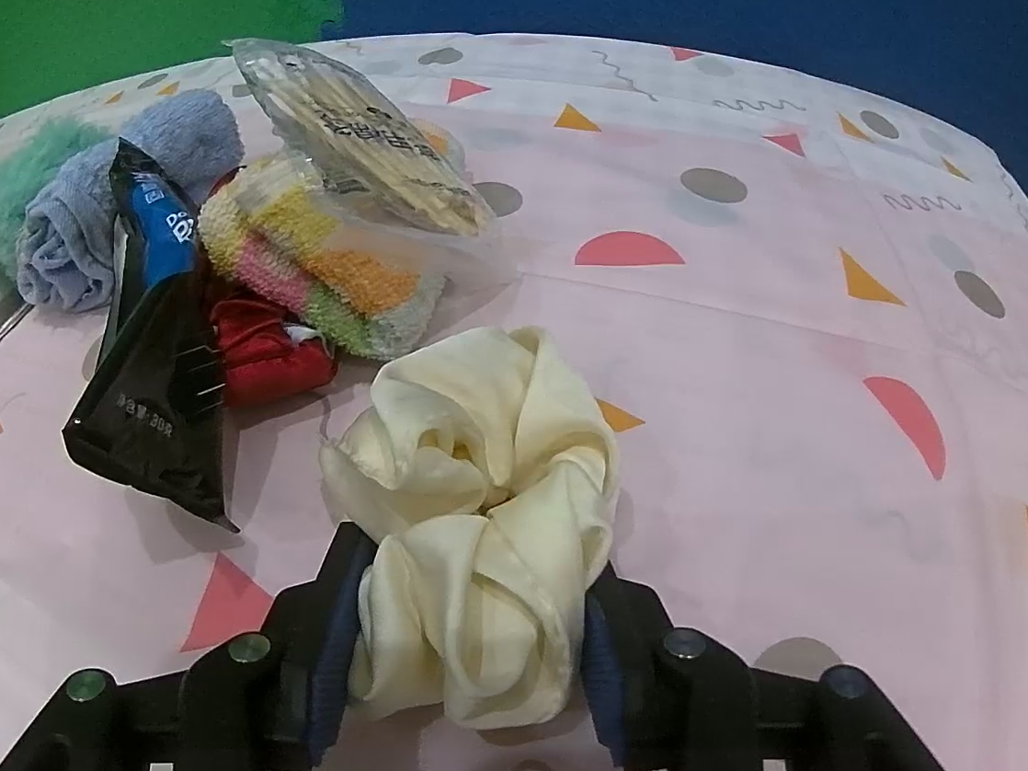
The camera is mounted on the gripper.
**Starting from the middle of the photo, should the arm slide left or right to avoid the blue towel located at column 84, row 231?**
Right

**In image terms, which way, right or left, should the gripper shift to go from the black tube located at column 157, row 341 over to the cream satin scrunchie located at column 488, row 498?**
Right

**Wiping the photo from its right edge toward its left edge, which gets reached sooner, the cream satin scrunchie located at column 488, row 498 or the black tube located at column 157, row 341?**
The cream satin scrunchie

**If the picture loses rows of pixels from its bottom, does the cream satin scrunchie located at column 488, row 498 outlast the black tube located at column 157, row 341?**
No

